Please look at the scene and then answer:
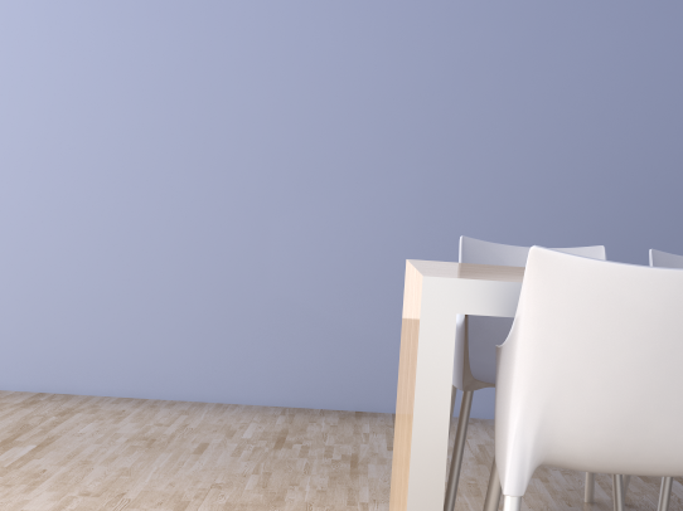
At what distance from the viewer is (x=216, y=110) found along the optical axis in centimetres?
480

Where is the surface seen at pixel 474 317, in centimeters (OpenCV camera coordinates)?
(39, 19, 330)

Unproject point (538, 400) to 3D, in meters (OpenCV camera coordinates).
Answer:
(0.33, 0.25, 1.87)

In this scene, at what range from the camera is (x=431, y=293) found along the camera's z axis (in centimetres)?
209

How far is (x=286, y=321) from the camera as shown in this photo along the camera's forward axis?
4.81m

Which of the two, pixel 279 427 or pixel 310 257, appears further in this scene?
pixel 310 257

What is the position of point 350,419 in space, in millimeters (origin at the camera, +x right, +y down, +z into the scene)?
(41, 675, 4603)

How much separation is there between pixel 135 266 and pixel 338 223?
0.88 meters

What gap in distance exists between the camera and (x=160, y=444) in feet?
12.8

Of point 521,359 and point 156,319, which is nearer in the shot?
point 521,359

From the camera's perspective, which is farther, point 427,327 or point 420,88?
point 420,88

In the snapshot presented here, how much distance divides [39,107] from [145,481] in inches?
80.8

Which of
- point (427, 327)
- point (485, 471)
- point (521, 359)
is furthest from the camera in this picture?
point (485, 471)

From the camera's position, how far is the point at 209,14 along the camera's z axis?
15.7 ft

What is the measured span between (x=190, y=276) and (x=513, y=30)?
1.73 m

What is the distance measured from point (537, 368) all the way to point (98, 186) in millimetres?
3282

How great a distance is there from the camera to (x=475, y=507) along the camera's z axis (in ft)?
10.7

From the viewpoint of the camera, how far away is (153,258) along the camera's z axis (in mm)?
4822

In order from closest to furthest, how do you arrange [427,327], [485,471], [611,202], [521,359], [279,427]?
[521,359] < [427,327] < [485,471] < [279,427] < [611,202]

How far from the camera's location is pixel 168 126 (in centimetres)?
481

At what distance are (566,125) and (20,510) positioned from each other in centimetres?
280

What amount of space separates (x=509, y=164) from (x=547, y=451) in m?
2.99

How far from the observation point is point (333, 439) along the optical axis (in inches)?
164
